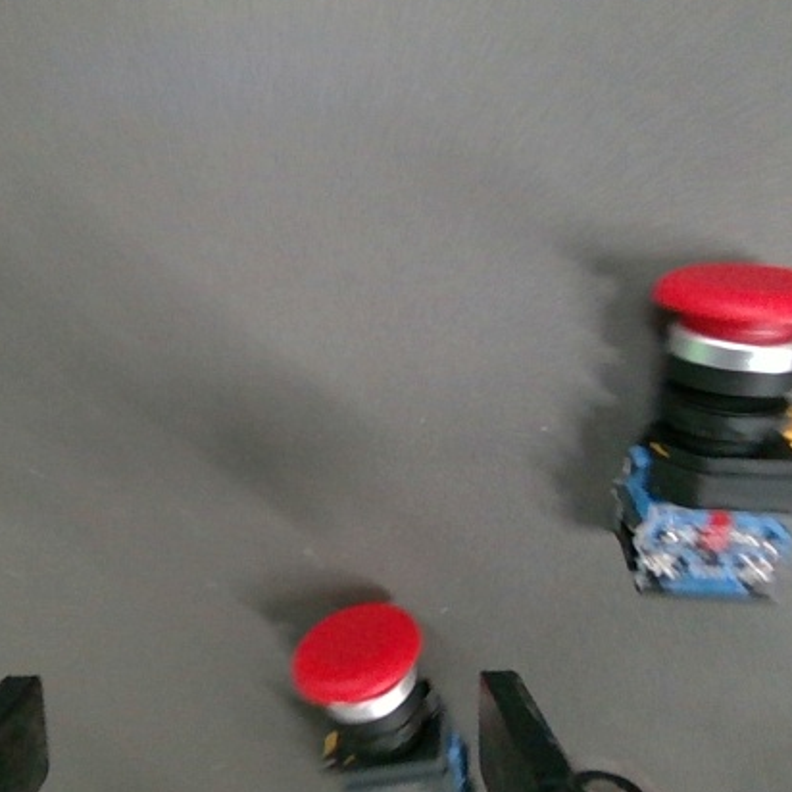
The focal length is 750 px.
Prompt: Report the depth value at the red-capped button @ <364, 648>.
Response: Somewhere near 20.7 centimetres.

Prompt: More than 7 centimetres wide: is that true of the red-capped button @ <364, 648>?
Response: no

